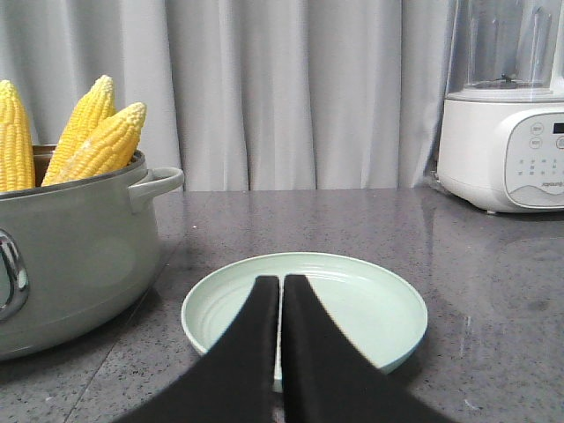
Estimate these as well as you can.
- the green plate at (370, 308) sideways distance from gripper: 8 centimeters right
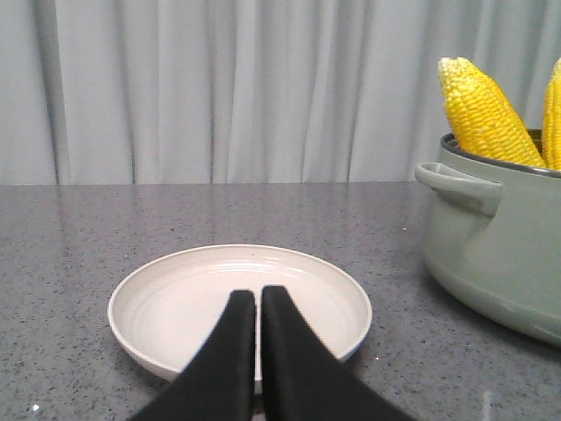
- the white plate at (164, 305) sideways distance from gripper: 7 centimeters left
